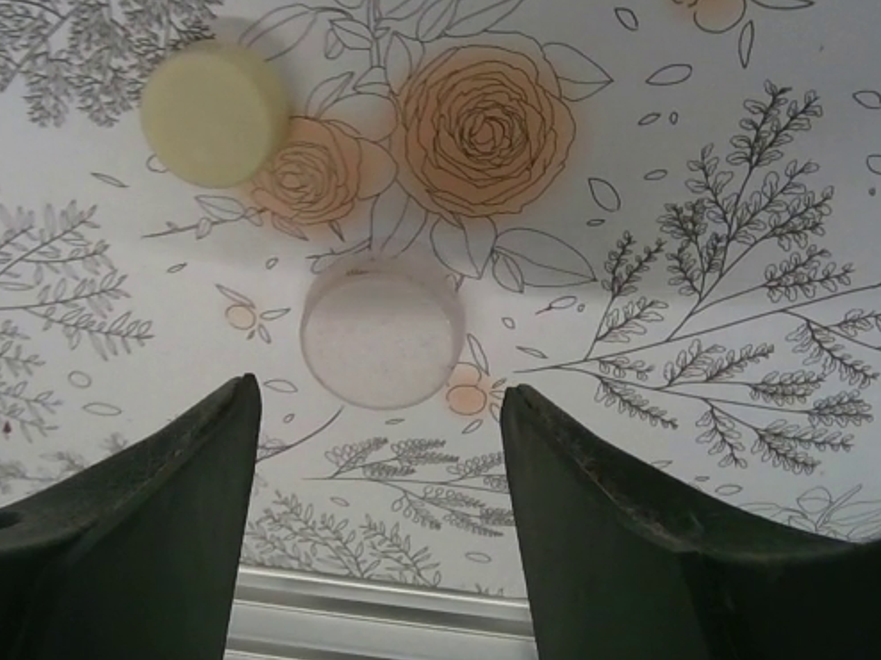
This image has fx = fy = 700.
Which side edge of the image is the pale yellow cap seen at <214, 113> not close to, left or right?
right
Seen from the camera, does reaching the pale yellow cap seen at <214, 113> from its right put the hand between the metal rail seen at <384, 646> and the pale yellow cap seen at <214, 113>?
yes
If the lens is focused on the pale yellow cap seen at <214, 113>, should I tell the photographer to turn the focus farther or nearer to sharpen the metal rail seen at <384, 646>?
farther
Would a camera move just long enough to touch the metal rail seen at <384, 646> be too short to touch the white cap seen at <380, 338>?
no
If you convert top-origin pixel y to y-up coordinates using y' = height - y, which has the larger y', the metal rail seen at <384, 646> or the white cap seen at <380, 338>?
the white cap
